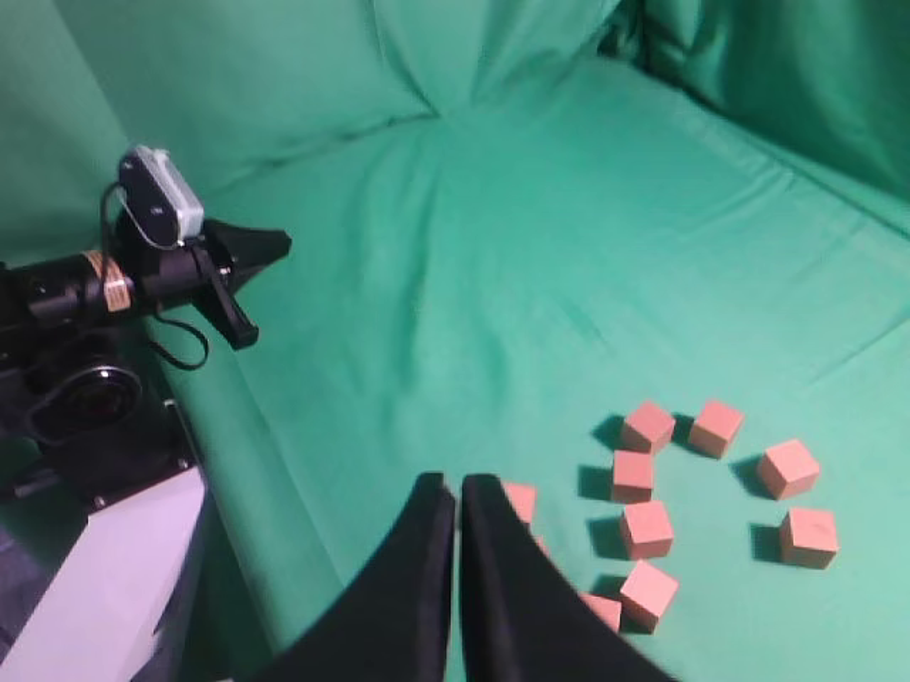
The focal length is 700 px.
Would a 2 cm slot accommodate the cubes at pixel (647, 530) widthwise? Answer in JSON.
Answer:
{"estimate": false}
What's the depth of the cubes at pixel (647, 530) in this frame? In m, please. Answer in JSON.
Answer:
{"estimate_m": 0.505}
